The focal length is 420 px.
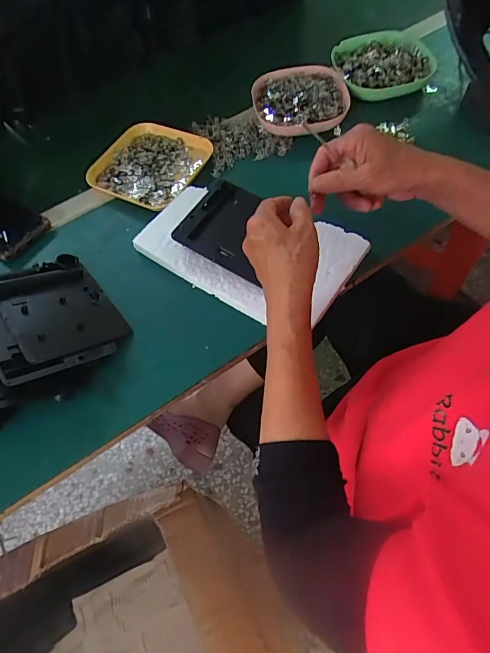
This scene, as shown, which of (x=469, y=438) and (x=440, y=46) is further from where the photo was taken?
(x=440, y=46)

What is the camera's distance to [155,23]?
2.336 feet

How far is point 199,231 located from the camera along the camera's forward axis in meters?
0.496

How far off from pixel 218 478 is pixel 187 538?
580mm

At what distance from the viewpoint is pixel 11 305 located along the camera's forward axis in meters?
0.445

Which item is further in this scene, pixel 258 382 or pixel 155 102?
pixel 155 102

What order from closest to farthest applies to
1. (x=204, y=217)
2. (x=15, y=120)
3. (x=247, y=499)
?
1. (x=204, y=217)
2. (x=15, y=120)
3. (x=247, y=499)

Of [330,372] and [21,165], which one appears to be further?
[330,372]

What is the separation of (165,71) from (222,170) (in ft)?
1.116

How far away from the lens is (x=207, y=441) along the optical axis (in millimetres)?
673

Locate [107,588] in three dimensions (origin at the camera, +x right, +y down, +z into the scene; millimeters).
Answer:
(-224, 426, 683)

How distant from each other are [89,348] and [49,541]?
26.6cm

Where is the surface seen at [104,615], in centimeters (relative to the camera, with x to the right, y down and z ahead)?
(-22.3, 46.1, 66.8)

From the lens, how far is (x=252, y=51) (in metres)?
0.877

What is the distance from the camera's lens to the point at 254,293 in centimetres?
46.7

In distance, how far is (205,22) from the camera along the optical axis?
74.8cm

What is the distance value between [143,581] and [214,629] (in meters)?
0.288

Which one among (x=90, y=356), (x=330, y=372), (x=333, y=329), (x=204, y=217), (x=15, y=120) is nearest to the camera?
(x=90, y=356)

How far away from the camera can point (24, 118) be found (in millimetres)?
678

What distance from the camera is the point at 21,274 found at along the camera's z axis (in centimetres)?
46.6

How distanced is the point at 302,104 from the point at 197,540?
1.949ft

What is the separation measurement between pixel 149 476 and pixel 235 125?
33.84 inches

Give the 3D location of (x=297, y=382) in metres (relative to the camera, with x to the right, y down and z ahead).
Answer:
(0.042, 0.044, 0.333)
